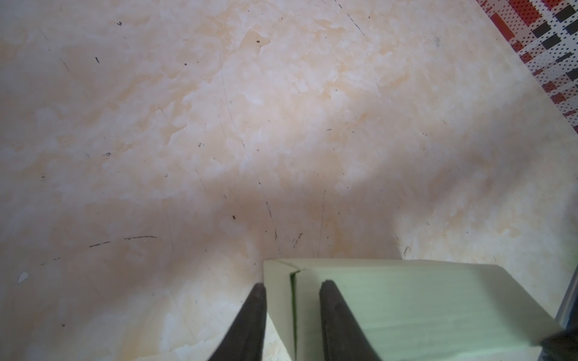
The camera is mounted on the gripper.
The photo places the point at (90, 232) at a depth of 0.17 metres.
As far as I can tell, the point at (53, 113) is 0.18 metres from the camera.
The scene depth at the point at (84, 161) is 0.18 metres.
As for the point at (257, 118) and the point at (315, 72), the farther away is the point at (315, 72).
